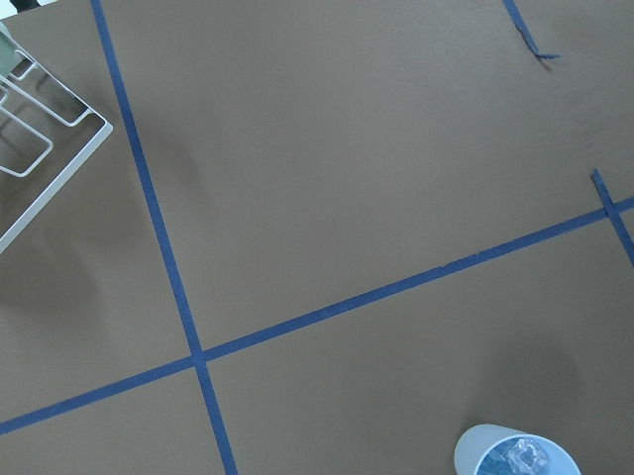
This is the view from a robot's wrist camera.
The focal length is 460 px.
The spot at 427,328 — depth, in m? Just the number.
0.409
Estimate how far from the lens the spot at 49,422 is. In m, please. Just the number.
0.402
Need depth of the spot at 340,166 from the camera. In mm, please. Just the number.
438
